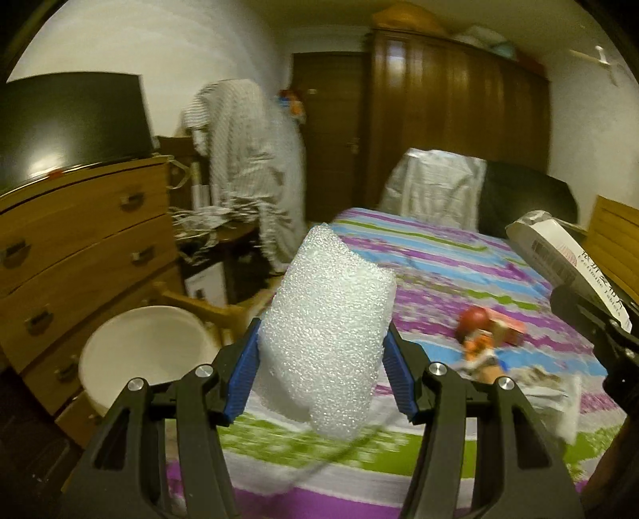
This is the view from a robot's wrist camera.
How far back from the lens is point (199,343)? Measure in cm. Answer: 36.8 centimetres.
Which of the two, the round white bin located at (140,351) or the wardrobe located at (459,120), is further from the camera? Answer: The wardrobe.
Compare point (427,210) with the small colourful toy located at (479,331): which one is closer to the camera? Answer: The small colourful toy located at (479,331).
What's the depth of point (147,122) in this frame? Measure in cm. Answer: 75.7 centimetres.
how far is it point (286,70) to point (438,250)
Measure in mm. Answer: 2654 millimetres.
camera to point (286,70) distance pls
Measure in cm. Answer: 213.9 centimetres.
